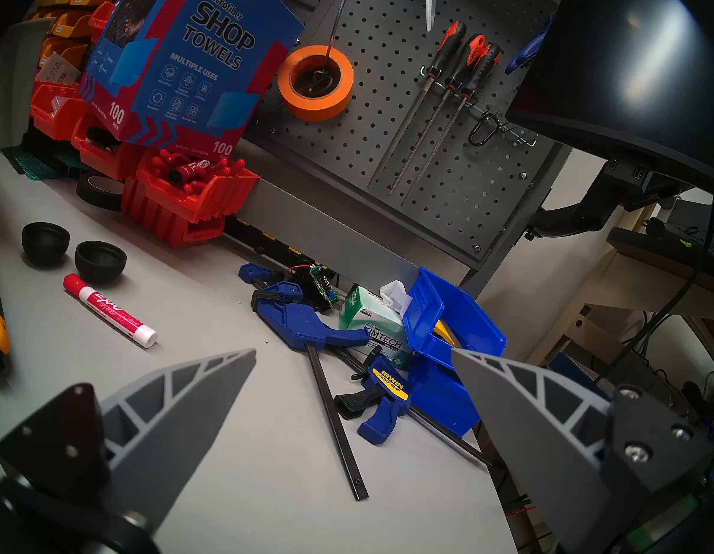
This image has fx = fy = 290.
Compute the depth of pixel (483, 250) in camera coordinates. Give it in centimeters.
Close to 52.6 cm.
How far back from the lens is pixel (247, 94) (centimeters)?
The camera is 37.8 cm from pixel (247, 94).
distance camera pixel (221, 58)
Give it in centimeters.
Pixel (221, 58) sits about 30.5 cm away.
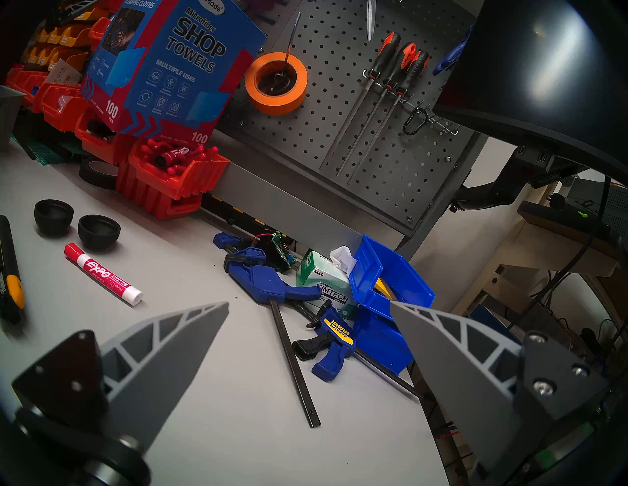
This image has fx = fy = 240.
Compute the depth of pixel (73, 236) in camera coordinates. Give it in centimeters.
Close to 27.6 cm.
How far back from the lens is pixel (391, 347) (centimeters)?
The camera is 37.1 cm from pixel (391, 347).
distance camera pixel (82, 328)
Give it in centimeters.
Pixel (82, 328) sits about 18.9 cm away.
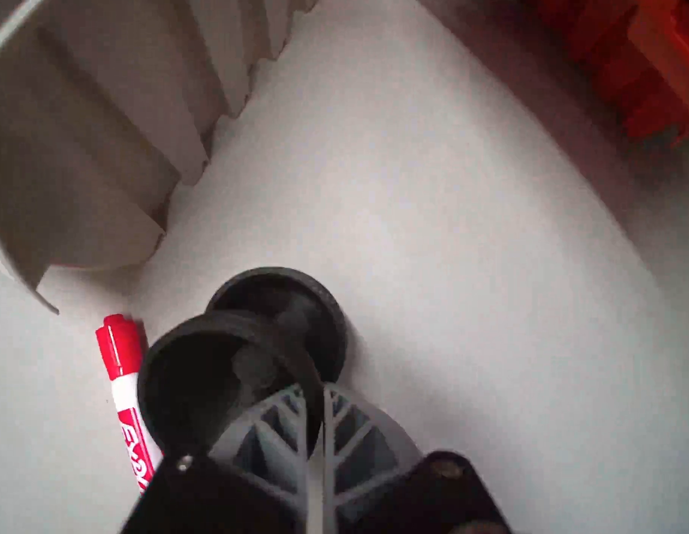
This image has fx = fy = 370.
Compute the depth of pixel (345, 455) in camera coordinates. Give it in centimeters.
Close to 8.1 cm.
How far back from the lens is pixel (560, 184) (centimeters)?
The camera is 19.8 cm from pixel (560, 184).
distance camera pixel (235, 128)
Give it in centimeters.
Pixel (235, 128) sits about 19.1 cm away.
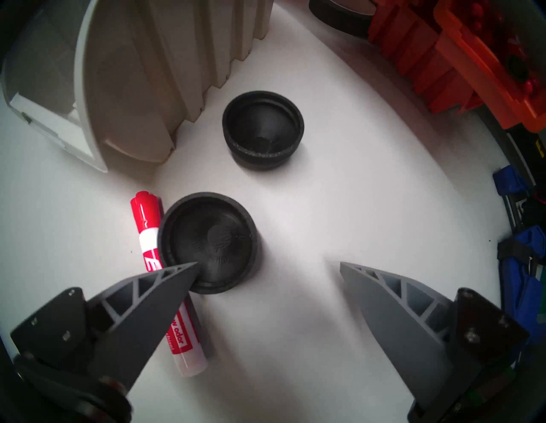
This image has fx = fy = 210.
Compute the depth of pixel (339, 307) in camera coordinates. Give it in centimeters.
Close to 14.2 cm.
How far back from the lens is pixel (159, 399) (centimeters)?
The camera is 11.2 cm from pixel (159, 399).
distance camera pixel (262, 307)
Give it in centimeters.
Pixel (262, 307) sits about 13.7 cm away.
